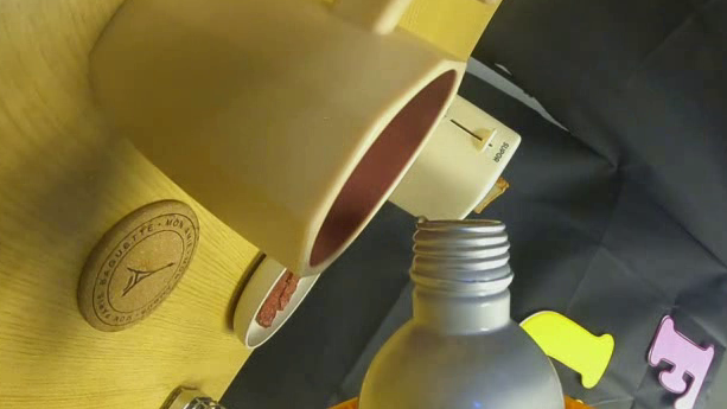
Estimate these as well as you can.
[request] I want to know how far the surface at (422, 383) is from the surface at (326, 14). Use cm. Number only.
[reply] 11.2
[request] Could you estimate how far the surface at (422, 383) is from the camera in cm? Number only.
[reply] 8.6
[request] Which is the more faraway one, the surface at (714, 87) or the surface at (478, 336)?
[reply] surface at (714, 87)
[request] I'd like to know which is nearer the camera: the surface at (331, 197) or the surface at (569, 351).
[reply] surface at (331, 197)
